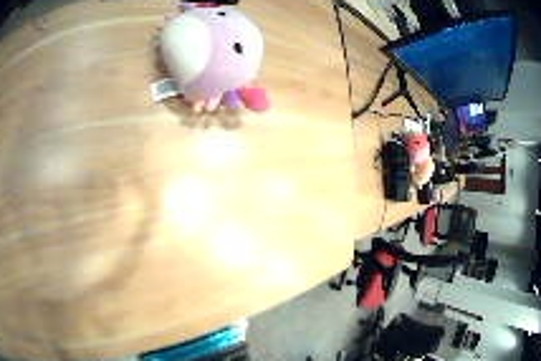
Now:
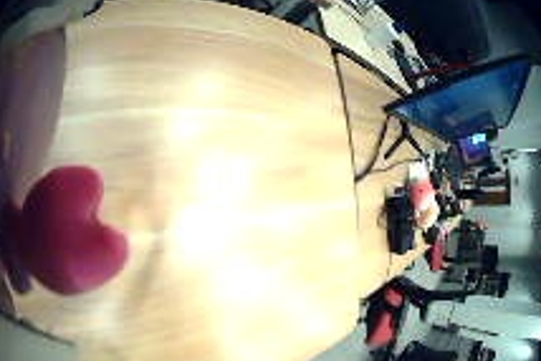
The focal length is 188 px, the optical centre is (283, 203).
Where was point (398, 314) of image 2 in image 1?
[389, 277]
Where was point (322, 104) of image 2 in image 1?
[322, 36]
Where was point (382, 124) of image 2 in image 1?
[380, 75]
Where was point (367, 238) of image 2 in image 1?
[362, 177]
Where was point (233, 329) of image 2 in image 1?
[226, 235]
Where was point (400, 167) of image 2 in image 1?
[397, 119]
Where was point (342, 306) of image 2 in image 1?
[339, 236]
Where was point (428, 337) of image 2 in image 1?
[415, 312]
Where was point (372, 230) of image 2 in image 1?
[368, 171]
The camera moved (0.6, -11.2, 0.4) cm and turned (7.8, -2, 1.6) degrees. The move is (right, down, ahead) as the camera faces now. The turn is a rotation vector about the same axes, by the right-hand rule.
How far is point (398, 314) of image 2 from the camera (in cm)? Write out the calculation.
Same point in image 1: (389, 277)
Lens distortion: too large to triangulate
Estimated depth: about 82.3 cm
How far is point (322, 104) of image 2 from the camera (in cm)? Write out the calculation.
Same point in image 1: (322, 36)
Lens distortion: too large to triangulate
Estimated depth: about 36.7 cm
